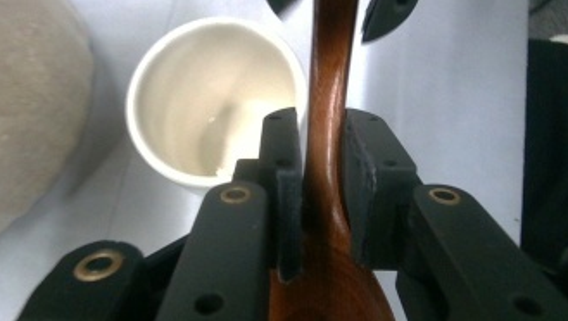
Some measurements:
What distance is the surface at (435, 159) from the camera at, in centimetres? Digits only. 18.8
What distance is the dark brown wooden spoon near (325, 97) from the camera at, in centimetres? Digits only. 10.0
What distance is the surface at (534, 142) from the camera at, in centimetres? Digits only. 27.0
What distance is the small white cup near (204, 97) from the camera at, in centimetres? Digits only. 17.4
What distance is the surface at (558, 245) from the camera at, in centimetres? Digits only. 24.7
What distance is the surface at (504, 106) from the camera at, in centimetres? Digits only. 19.2
